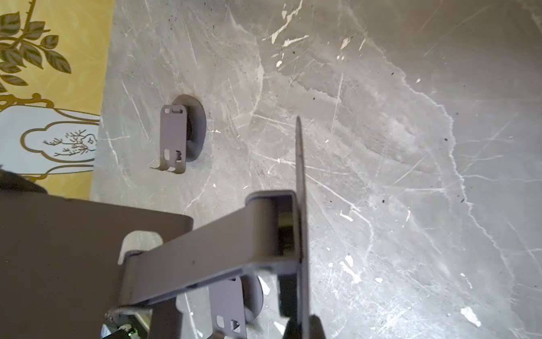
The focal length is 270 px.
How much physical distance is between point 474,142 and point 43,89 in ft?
2.185

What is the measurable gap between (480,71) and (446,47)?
30 millimetres

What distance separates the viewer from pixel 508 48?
6.88 inches

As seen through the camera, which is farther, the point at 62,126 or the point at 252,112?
the point at 62,126

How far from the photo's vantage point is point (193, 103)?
1.244 feet

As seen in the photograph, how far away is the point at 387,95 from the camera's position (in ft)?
0.739

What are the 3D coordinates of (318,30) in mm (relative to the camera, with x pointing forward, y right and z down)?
(262, 47, -124)

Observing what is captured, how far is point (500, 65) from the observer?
17.8cm

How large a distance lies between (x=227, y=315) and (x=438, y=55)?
33.4cm

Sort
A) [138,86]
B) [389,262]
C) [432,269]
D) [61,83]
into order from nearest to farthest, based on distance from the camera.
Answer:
[432,269], [389,262], [138,86], [61,83]

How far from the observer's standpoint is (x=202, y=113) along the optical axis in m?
0.369

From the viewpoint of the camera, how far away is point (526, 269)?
0.564 feet

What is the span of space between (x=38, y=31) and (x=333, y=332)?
0.624m

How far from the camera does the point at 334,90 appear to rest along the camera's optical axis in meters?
0.255

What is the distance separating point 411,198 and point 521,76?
0.108 m

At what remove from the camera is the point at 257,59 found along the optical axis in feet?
1.016

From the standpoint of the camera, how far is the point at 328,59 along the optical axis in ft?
0.843

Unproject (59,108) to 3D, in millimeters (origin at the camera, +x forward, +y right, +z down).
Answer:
(564, -395, -107)

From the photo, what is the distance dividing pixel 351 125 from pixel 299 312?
192 millimetres

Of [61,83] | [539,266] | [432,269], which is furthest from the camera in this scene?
[61,83]

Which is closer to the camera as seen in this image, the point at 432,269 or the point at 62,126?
the point at 432,269

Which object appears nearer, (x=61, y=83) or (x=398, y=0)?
(x=398, y=0)

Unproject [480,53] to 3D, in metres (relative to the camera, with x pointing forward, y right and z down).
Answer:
(0.184, 0.151, -0.078)
